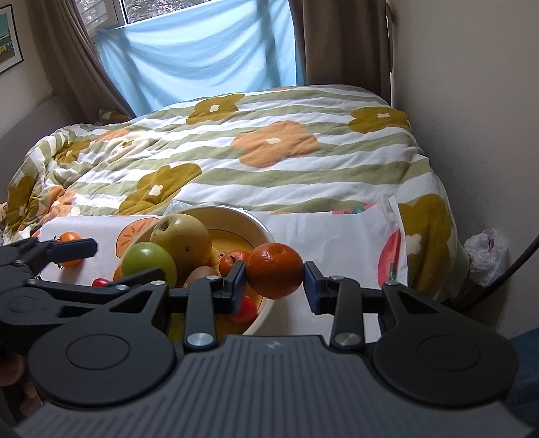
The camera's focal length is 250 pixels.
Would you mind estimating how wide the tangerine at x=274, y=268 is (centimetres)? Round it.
About 3 centimetres

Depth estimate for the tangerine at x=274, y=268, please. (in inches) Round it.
About 5 inches

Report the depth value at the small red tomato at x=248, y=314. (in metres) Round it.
About 0.21 metres

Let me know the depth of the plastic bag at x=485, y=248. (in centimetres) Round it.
About 49 centimetres

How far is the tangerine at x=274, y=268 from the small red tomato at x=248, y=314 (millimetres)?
About 112 millimetres

